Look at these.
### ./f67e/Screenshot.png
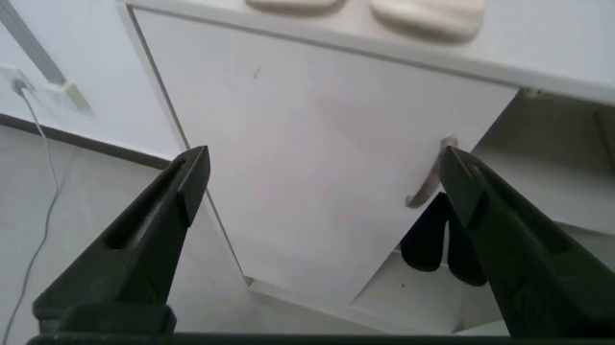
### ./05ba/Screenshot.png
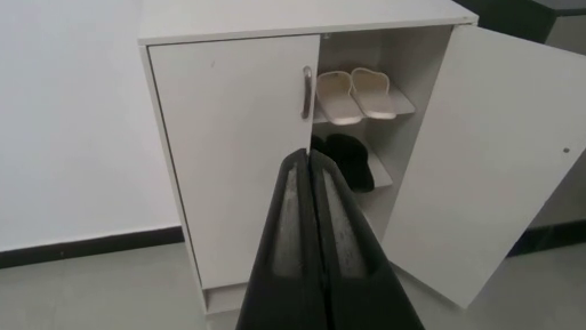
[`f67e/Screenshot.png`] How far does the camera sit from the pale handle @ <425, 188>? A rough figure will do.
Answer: Around 32 centimetres.
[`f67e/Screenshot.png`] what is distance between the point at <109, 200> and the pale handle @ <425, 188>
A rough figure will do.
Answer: Roughly 113 centimetres in a straight line.
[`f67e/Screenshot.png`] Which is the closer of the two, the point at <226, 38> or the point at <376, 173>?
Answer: The closer one is the point at <226, 38>.
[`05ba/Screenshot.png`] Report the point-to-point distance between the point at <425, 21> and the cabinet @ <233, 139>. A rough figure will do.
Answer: I'd say 40 centimetres.
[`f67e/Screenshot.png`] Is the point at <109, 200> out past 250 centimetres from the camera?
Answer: Nope.
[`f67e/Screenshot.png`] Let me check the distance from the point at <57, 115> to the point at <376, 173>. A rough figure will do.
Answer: Around 119 centimetres, point to point.
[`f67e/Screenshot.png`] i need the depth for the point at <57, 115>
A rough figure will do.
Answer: Approximately 107 centimetres.
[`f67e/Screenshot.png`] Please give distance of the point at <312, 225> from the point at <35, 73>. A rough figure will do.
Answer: Around 97 centimetres, point to point.
